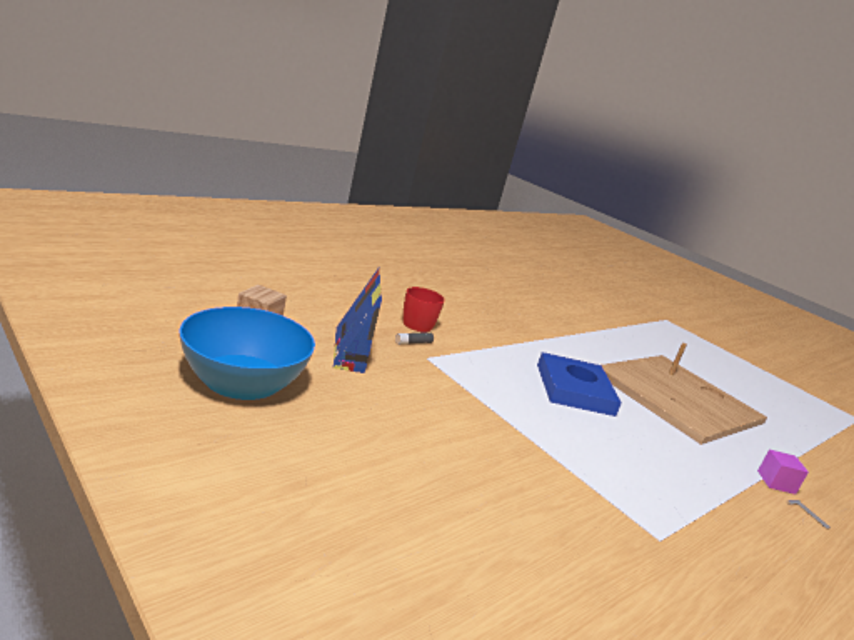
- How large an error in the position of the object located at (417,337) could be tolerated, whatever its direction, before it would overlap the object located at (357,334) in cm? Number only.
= 3.8
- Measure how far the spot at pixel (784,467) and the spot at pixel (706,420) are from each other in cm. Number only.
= 11.4
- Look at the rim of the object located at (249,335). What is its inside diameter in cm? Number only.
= 12.3
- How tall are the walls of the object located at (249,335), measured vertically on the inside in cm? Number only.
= 4.4
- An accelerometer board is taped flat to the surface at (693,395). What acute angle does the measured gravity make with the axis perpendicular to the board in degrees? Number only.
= 1
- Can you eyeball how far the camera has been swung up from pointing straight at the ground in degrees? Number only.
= 68
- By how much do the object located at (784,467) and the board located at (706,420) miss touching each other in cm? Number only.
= 5.8
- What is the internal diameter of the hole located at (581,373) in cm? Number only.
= 4.1
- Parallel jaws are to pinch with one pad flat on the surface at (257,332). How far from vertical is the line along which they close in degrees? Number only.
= 63
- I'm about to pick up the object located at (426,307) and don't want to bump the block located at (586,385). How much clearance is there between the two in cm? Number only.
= 14.2
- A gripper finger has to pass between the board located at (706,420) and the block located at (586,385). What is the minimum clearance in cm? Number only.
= 1.0
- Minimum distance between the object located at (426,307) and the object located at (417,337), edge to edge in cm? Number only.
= 2.0
